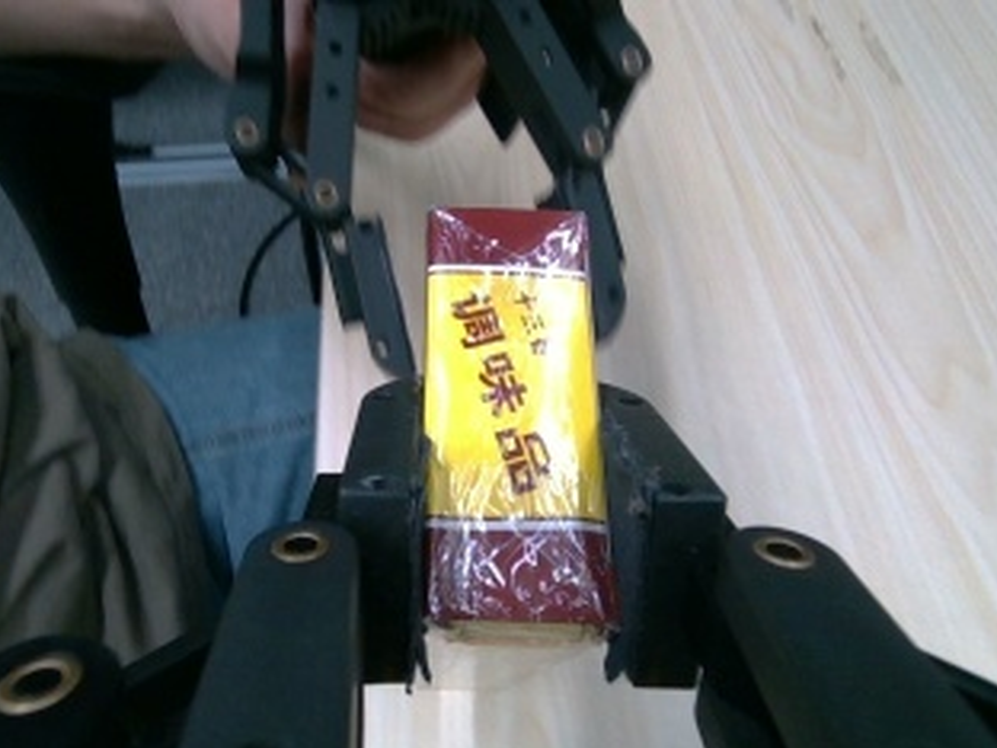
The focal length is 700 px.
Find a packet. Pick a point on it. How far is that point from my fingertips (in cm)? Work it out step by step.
Where the fingertips would meet: at (485, 424), depth ≈ 11.2 cm
Packet: at (519, 541), depth ≈ 8.5 cm
Ahead = object depth - fingertip depth = 8.5 - 11.2 = -2.7 cm
Right of the fingertips ≈ 0.2 cm
Down from the fingertips ≈ 1.3 cm
Straight-line distance = √(ahead² + right² + down²) = √((-2.7)² + 0.2² + 1.3²) = 3.0 cm
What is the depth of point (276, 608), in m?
0.062
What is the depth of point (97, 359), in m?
0.385
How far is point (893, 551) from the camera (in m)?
0.236
